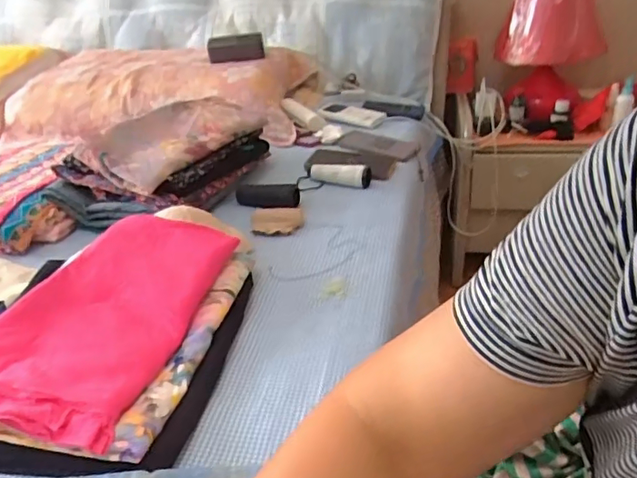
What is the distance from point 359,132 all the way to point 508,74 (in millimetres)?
708

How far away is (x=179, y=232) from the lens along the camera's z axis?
673 mm

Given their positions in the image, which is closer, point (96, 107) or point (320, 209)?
point (320, 209)

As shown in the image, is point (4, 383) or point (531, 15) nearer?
point (4, 383)

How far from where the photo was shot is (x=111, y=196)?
811 mm

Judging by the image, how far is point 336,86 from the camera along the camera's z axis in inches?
51.92

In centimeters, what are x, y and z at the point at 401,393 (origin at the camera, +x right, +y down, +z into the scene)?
(4.8, 8.9, 30.6)

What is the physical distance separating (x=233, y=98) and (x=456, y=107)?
70.5cm

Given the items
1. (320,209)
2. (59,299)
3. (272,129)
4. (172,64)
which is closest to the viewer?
(59,299)

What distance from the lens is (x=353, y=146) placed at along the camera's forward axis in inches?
41.89

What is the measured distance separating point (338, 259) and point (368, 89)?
2.270 ft

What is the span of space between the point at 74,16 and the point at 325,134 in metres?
0.908

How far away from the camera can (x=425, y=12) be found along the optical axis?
1.232m

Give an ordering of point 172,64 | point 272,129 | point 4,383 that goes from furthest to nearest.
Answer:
1. point 172,64
2. point 272,129
3. point 4,383

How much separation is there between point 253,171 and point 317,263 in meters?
0.299

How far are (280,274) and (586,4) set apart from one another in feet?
3.447

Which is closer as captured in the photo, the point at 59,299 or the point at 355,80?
the point at 59,299

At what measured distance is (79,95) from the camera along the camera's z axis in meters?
1.233

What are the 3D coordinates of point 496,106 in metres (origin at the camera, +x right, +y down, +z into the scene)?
(0.453, -0.336, 1.347)

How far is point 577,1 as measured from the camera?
4.073 ft

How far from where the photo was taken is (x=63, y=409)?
456mm

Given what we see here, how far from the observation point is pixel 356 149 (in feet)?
3.454

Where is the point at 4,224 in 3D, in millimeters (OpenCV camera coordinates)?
(-447, -20, 755)
